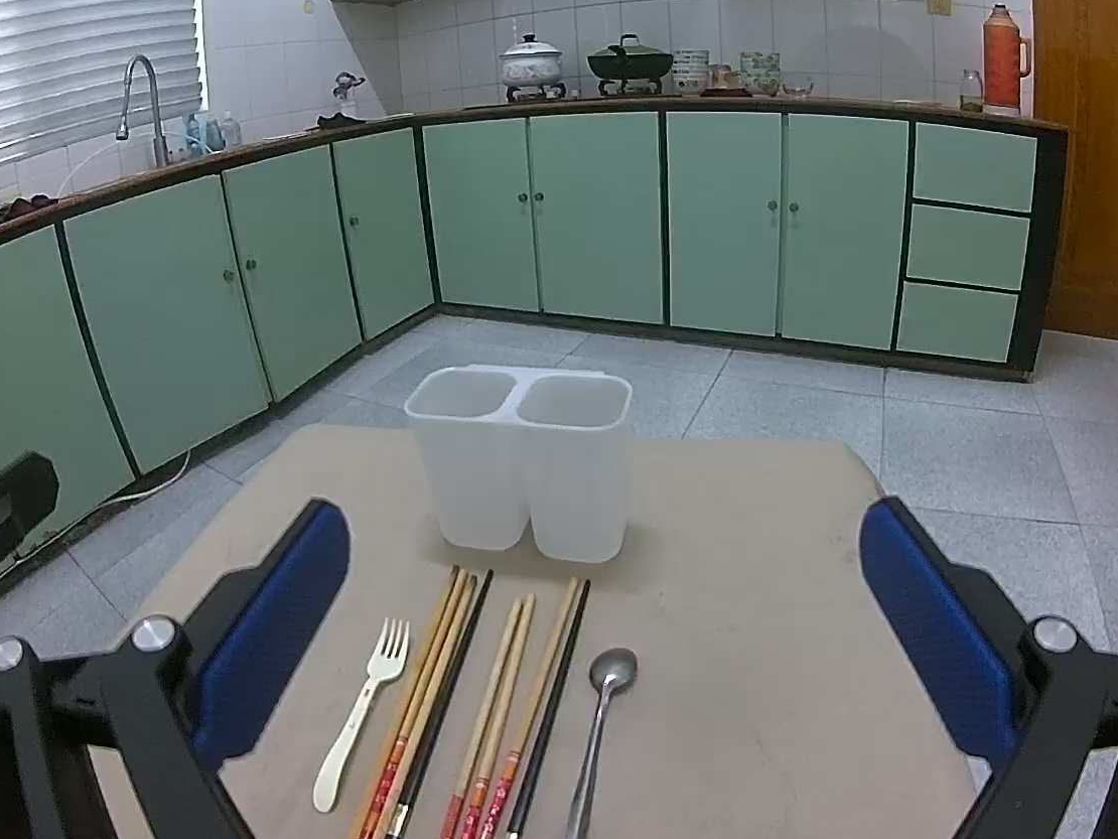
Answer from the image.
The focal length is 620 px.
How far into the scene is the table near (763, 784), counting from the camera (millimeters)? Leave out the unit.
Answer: 255
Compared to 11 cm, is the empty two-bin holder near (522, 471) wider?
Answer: Yep
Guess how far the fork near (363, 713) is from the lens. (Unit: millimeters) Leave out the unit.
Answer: 298
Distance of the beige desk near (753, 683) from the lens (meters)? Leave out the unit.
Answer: 0.321
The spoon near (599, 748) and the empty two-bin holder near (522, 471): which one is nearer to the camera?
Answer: spoon
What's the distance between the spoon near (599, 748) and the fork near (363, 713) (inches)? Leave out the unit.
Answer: 5.6
